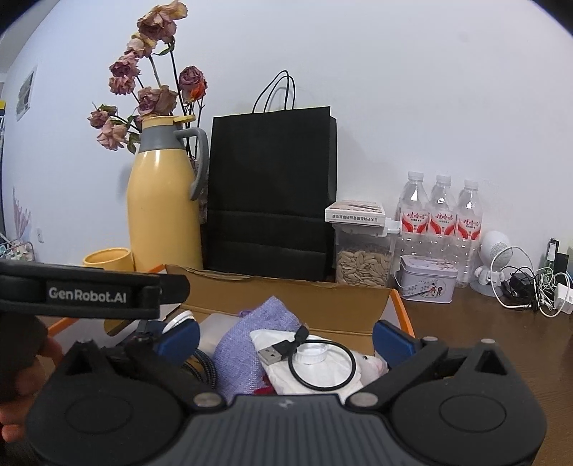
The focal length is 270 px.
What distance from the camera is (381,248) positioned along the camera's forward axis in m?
0.435

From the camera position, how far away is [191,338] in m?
0.116

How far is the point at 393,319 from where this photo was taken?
26.7 centimetres

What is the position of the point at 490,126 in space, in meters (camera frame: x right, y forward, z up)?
(0.449, 0.404, 0.290)

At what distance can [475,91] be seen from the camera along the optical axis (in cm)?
39.0

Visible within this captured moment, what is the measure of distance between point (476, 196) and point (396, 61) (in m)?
0.338

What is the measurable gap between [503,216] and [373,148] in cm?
34.2

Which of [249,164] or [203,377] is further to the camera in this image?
[249,164]

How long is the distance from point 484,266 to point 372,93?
444mm

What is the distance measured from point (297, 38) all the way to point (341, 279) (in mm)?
558

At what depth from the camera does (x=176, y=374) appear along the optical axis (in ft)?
0.215

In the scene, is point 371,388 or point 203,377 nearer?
point 371,388

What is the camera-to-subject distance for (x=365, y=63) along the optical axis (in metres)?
0.449

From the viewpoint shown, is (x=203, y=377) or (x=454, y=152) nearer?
(x=203, y=377)

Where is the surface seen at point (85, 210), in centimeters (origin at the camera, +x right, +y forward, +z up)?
(-81.2, 83.6, 19.1)

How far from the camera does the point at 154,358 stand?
7.2 cm

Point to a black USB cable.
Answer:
(282, 350)

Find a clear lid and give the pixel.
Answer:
[315,352]

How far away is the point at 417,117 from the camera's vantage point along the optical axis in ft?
1.502

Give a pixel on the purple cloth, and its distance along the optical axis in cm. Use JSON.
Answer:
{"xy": [247, 354], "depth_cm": 23.2}
